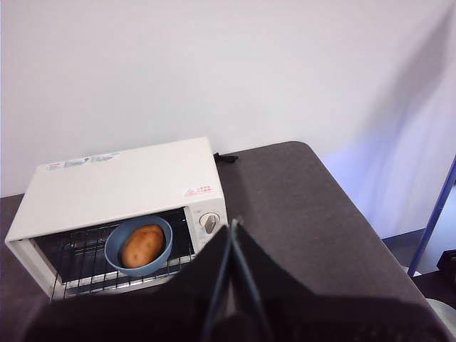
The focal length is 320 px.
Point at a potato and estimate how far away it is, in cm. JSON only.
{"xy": [143, 246], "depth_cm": 56.7}
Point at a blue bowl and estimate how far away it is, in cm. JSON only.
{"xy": [119, 235], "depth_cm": 59.4}
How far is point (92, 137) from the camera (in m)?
0.87
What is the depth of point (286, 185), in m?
0.88
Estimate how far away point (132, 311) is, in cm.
5.4
